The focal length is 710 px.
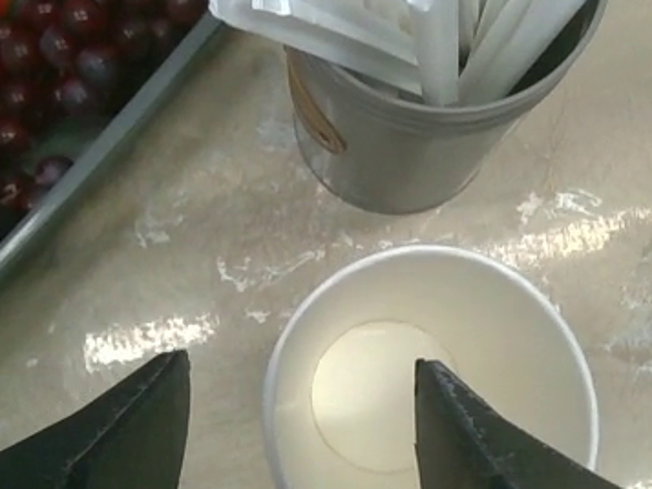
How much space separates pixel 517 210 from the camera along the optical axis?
37.4 centimetres

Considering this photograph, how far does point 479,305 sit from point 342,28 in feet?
0.296

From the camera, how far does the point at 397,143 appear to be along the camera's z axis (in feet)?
0.836

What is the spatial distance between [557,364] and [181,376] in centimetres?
10.5

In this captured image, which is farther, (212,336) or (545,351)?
(212,336)

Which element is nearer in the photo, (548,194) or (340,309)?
(340,309)

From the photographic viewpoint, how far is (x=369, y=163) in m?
0.292

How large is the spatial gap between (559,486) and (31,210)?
10.79 inches

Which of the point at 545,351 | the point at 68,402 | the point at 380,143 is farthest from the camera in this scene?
the point at 68,402

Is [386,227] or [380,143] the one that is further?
[386,227]

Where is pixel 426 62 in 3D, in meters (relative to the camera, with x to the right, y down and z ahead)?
(0.028, -0.051, 0.200)

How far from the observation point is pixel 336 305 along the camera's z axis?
0.714 feet

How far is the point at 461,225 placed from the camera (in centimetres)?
37.2

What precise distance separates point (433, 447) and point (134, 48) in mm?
271

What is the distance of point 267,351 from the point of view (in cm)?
36.1

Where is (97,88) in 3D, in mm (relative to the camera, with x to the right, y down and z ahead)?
(-104, -71, 326)

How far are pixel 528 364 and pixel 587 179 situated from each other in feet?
0.660

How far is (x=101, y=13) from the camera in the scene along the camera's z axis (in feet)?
1.046

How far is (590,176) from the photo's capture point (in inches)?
14.86

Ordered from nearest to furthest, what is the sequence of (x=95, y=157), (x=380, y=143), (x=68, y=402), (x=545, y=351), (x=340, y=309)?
(x=545, y=351) → (x=340, y=309) → (x=380, y=143) → (x=95, y=157) → (x=68, y=402)

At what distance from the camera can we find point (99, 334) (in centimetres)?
36.1

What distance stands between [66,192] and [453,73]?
178mm

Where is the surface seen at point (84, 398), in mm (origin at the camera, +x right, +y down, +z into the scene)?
(-120, 77, 356)
